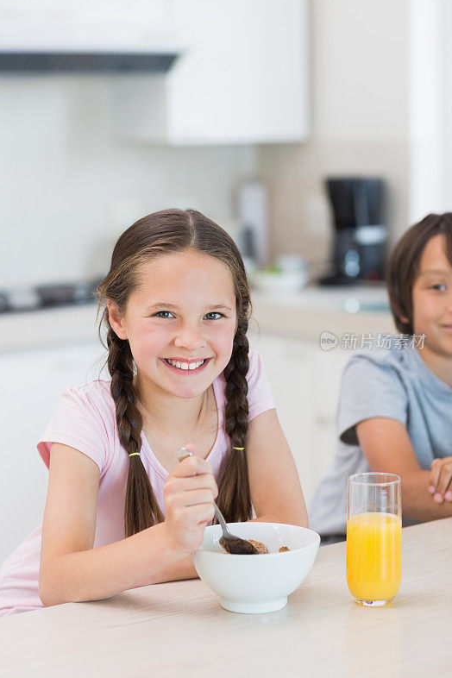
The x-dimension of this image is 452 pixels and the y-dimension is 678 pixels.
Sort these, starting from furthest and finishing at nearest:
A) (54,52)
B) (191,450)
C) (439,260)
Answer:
(54,52)
(439,260)
(191,450)

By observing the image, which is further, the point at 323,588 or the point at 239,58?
the point at 239,58

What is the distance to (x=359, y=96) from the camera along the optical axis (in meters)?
3.42

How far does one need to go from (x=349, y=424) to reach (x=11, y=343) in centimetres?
153

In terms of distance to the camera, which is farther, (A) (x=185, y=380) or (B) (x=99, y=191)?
(B) (x=99, y=191)

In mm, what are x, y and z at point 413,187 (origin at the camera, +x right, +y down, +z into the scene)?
(660, -533, 3266)

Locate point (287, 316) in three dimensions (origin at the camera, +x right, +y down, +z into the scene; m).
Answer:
(0.21, -0.08, 3.10)

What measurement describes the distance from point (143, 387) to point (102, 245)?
2271 millimetres

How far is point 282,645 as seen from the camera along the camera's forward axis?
925 mm

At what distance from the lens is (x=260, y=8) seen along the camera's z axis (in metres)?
3.44

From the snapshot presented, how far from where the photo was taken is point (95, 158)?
3.54 metres

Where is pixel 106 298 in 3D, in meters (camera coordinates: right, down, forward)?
(-0.18, -0.06, 1.41)

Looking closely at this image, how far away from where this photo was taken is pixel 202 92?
3347 millimetres

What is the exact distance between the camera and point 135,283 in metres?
1.30

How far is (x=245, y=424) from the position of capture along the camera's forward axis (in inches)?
55.6

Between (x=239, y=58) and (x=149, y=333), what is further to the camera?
(x=239, y=58)

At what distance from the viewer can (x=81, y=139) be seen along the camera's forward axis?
11.5 ft

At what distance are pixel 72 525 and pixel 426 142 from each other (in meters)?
2.44

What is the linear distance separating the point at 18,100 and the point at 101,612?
2.66 meters

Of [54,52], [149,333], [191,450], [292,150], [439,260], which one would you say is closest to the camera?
[191,450]

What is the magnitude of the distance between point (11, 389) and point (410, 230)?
1.54 m

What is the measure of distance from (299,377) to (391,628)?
2146 millimetres

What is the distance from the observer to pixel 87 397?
134cm
